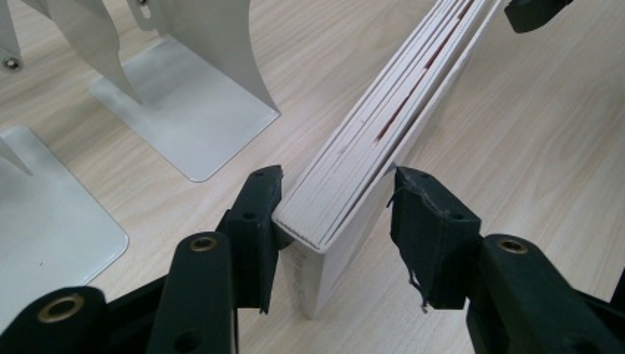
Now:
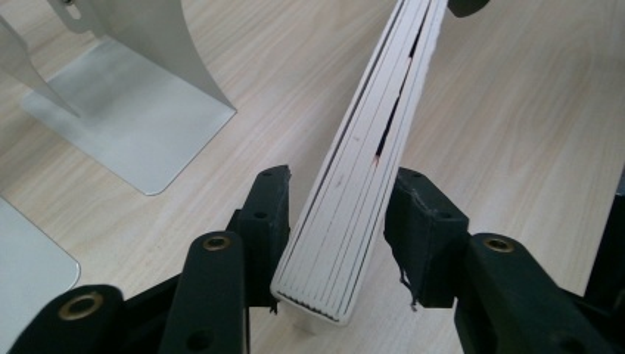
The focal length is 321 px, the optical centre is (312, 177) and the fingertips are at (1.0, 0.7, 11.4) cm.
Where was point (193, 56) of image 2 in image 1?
[249, 57]
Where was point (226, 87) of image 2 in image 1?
[273, 91]
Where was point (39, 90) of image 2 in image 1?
[109, 77]
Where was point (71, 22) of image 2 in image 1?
[141, 20]
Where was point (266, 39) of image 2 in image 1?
[312, 50]
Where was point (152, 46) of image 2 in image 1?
[209, 46]
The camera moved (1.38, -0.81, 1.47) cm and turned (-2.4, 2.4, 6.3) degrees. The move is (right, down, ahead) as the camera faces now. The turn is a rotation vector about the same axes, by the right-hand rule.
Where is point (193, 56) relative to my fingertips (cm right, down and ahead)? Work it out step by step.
Match in image 1: (249, 57)
Lens distortion: small
With the camera's turn undone = (249, 57) rotated by (2.4, -2.4, -6.3) degrees = (220, 49)
Shift in x = 220 - 193 = 27 px
Pixels from centre = 220 - 312 = -92 px
Depth = (focal length * move right - pixels from centre * move ahead) / shift = (321 * 1.38 - (-92) * 1.47) / 27 = (442.98 - (-135.24)) / 27 = 578.22 / 27 = 21.4 cm
Right of the camera = (x - centre x) * depth / focal length = (193 - 312) * 21.4 / 321 = -7.9 cm
Down from the camera = (y - centre y) * depth / focal length = (56 - 177) * 21.4 / 321 = -8.1 cm
Offset = (right, down, depth) - fingertips = (-7.9, -8.1, 21.4) - (1.0, 0.7, 11.4) = (-8.9, -8.8, 10.0) cm
Between the fingers? no
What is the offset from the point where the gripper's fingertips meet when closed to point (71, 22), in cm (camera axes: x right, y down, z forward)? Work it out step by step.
Match in image 1: (141, 20)
Lens distortion: small
With the camera's turn undone = (141, 20) rotated by (2.4, -2.4, -6.3) degrees = (102, 20)
Shift in x = 102 - 71 = 31 px
Pixels from centre = 102 - 312 = -210 px
Depth = (focal length * move right - pixels from centre * move ahead) / shift = (321 * 1.38 - (-210) * 1.47) / 31 = (442.98 - (-308.7)) / 31 = 751.68 / 31 = 24.2 cm
Right of the camera ~ -18.4 cm
Down from the camera ~ -11.8 cm
Offset = (right, down, depth) - fingertips = (-18.4, -11.8, 24.2) - (1.0, 0.7, 11.4) = (-19.4, -12.5, 12.8) cm
Between the fingers? no
